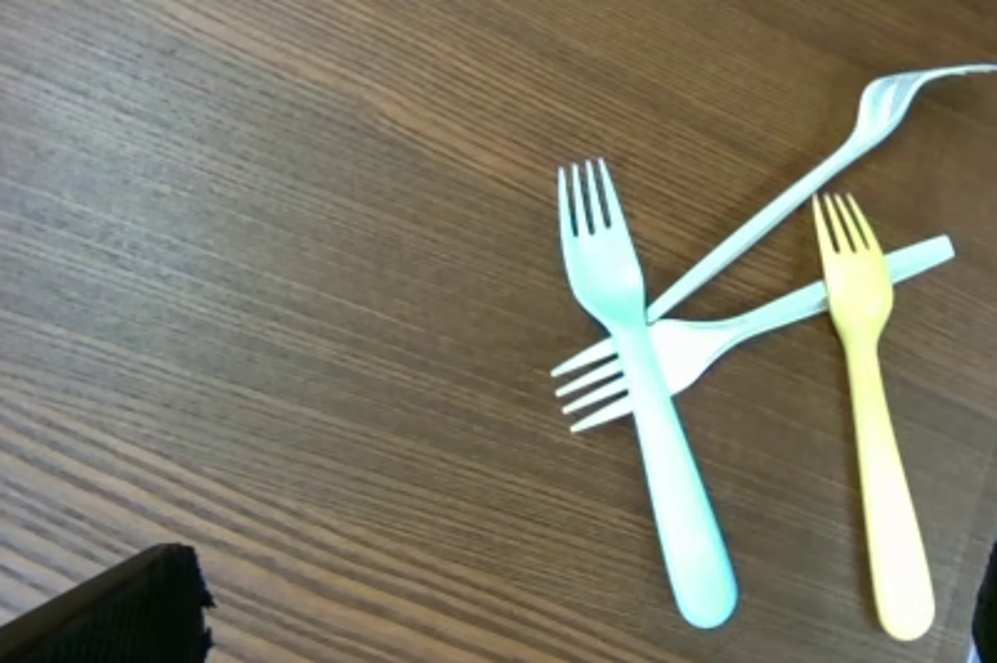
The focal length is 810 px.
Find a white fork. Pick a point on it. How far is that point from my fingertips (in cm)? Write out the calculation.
Where the fingertips would meet: pixel (586, 585), depth: about 9.5 cm
White fork: pixel (596, 243), depth: about 27.1 cm
Ahead = object depth - fingertip depth = 27.1 - 9.5 = 17.6 cm
Right of the fingertips: about 0.2 cm
Down from the fingertips: about -5.2 cm
Straight-line distance = sqrt(ahead^2 + right^2 + down^2) = sqrt(17.6^2 + 0.2^2 + (-5.2)^2) = 18.4 cm
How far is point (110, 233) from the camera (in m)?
0.24
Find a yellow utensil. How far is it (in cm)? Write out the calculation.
Location: (851, 250)
Edge pixels: (844, 195), (914, 638)
Apparent size = sqrt((914 - 844)^2 + (638 - 195)^2) = 448 px
True size: about 15.8 cm
Depth = focal length * true size / apparent size = 810 * 15.8 / 448 = 28.6 cm
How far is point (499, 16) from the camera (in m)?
0.28
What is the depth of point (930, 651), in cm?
28.6
